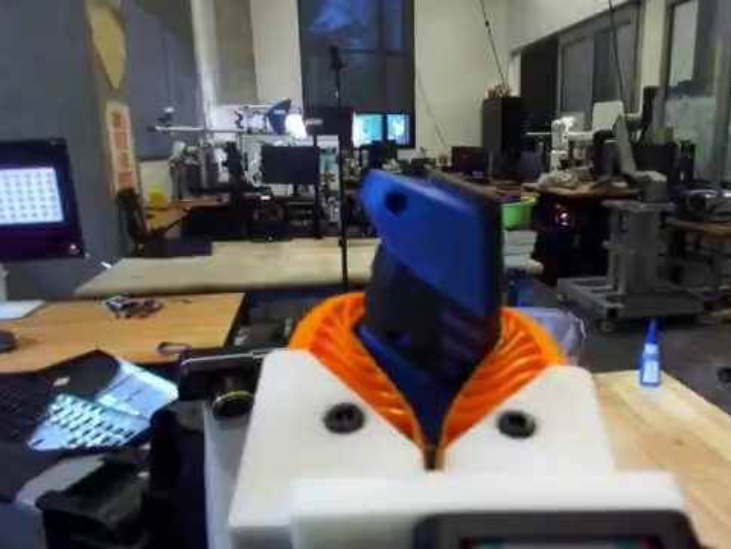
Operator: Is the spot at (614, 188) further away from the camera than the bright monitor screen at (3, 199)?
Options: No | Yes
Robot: Yes
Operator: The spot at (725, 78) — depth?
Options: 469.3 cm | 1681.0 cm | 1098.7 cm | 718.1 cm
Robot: 469.3 cm
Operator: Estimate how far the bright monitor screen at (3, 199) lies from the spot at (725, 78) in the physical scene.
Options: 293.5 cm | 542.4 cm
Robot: 542.4 cm
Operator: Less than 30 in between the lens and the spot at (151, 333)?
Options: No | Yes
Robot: No
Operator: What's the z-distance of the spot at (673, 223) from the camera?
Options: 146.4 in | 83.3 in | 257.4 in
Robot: 146.4 in
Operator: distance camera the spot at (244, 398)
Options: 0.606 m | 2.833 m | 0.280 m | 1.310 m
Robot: 0.280 m
